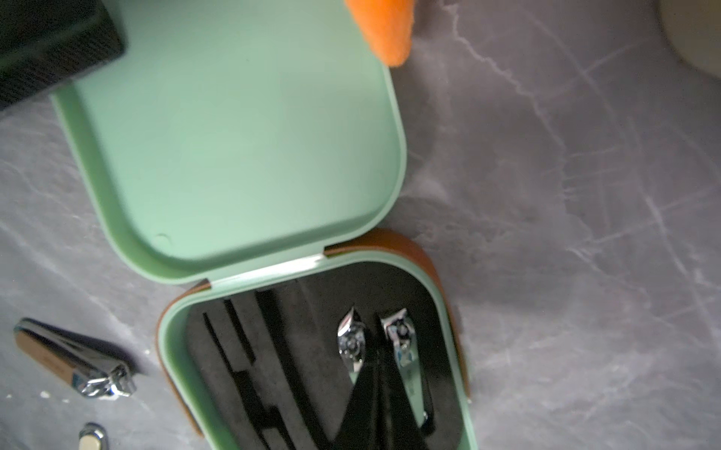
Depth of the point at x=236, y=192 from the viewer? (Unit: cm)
9.1 centimeters.
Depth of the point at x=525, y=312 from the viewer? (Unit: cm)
10.1 centimeters.
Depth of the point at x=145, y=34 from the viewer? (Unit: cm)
8.1 centimeters.
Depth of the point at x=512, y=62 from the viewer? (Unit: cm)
8.0 centimeters.
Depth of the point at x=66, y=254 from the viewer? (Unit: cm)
10.6 centimeters.
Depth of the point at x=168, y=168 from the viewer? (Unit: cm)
9.0 centimeters.
